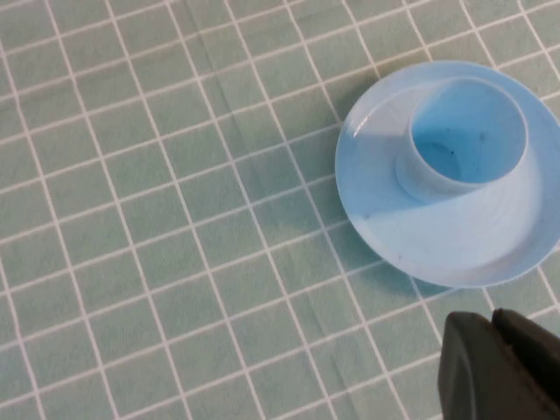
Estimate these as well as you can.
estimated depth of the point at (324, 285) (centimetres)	42.5
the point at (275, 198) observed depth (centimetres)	44.4
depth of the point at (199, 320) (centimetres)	41.8
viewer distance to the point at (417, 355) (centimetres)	41.1
